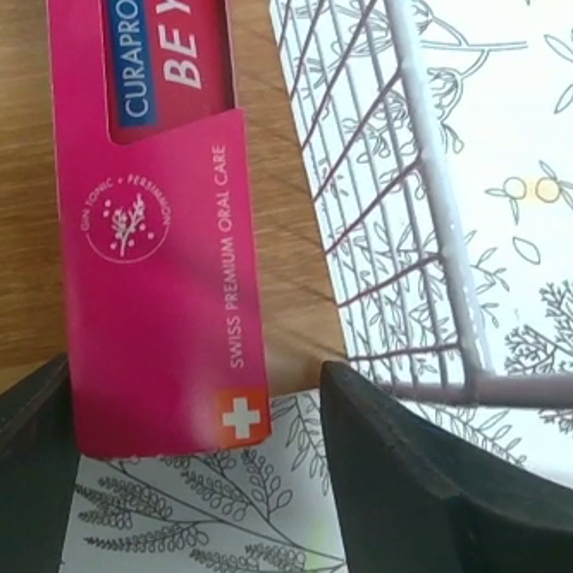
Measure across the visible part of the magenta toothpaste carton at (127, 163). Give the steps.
True span ≈ 3.5 cm
Edges: (57, 169), (246, 153)
Span in pixels = sqrt((246 - 57)^2 + (169 - 153)^2) = 190 px
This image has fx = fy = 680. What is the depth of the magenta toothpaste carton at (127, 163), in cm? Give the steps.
Distance = focal length * true span / span in pixels = 680 * 3.5 / 190 = 12.5 cm
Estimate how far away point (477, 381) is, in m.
0.095
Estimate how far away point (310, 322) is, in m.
0.157
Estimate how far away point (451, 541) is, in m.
0.070
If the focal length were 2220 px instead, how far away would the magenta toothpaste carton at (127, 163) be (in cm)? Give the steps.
Distance = focal length * true span / span in pixels = 2220 * 3.5 / 190 = 40.9 cm
